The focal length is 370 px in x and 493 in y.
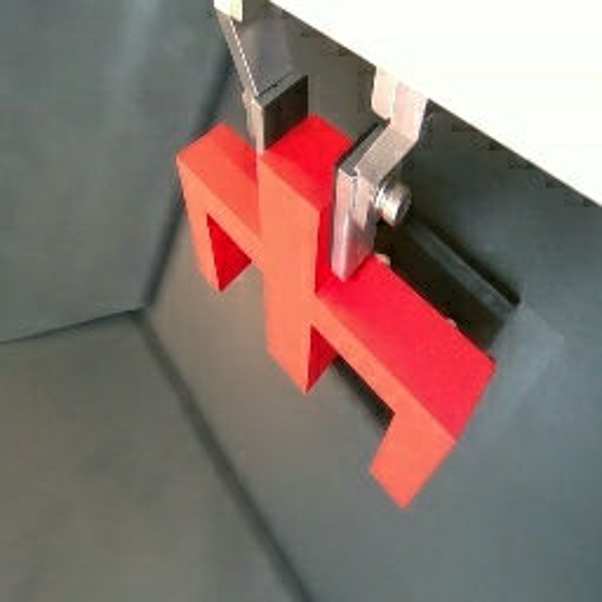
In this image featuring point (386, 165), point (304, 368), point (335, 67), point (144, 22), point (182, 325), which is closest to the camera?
point (386, 165)

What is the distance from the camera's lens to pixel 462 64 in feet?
0.223

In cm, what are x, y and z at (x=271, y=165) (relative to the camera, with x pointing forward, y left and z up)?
(13.3, 0.8, 3.7)

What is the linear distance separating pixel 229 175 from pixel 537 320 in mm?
176

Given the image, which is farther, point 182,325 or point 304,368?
point 182,325

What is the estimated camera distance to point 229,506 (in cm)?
32.0

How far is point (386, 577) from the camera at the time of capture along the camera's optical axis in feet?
0.835

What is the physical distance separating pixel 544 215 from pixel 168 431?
32.4 cm

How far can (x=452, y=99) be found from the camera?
0.072 metres

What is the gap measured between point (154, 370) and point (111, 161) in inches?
6.19

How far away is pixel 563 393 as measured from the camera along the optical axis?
0.195 metres

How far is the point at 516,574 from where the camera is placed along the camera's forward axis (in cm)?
21.0

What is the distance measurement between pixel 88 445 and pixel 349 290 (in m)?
0.313

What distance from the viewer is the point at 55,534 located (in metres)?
0.314

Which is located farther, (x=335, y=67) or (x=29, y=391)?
(x=29, y=391)

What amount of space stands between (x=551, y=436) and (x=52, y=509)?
385 mm

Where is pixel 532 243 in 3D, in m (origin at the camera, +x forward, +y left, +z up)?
(0.200, -0.131, 0.024)

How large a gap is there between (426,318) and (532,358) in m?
0.101

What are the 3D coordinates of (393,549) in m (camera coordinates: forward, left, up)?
(0.251, -0.069, -0.129)

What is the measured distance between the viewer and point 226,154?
0.611 feet

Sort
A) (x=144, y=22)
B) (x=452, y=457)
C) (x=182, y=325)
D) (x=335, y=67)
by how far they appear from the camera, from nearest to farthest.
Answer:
1. (x=452, y=457)
2. (x=335, y=67)
3. (x=144, y=22)
4. (x=182, y=325)

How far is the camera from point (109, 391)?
367mm

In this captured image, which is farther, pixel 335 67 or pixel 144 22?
pixel 144 22
